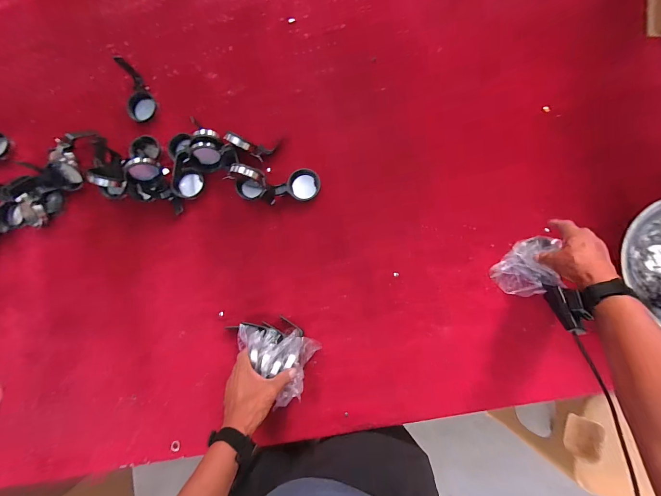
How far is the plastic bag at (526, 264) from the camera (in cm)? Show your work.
Endpoints: (489, 276), (560, 276)
Physical size ≈ 14.3 cm
Size in pixels = 560 - 489 = 71 px
Focal length ≈ 280 px
Distance = focal length × physical size / size in pixels = 280 × 14.3 / 71 = 56.4 cm
